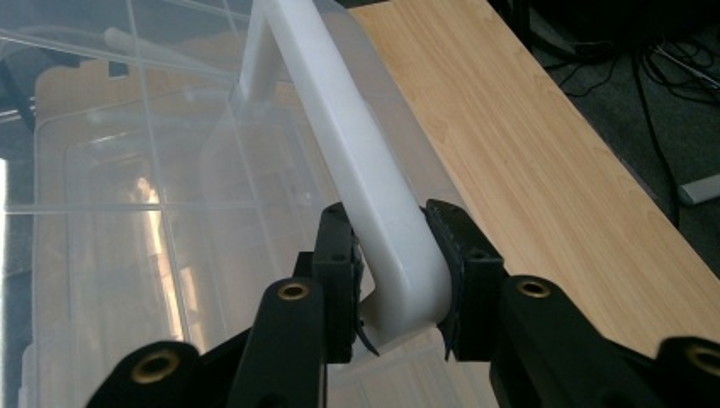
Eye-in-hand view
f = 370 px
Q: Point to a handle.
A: (x=374, y=186)
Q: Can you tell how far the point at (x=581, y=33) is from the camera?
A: Approx. 1.40 m
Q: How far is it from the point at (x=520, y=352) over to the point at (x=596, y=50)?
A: Approx. 1.71 m
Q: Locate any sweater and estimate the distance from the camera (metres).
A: Not found
